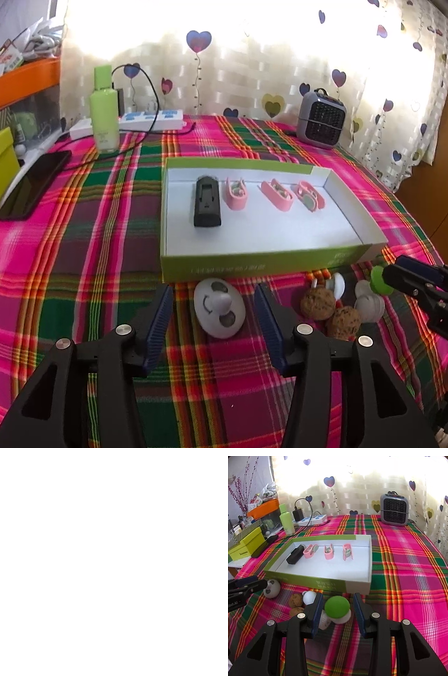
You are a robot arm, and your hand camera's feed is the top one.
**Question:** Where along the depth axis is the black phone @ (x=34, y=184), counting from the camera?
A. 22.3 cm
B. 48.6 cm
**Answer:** A

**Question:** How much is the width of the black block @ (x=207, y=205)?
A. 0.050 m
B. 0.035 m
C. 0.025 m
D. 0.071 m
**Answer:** C

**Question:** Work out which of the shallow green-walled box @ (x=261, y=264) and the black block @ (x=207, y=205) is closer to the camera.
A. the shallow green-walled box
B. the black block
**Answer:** A

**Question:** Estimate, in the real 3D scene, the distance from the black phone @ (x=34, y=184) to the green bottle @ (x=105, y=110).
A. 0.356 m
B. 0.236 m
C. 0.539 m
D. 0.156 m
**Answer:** D

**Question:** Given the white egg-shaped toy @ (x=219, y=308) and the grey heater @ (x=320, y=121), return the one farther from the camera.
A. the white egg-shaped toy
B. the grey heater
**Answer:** B

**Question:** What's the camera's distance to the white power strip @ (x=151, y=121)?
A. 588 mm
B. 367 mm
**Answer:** B

